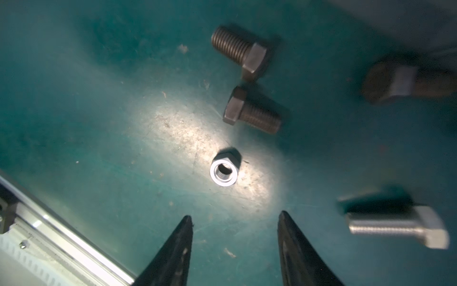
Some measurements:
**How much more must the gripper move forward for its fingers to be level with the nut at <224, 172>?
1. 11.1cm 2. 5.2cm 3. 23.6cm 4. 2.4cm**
2

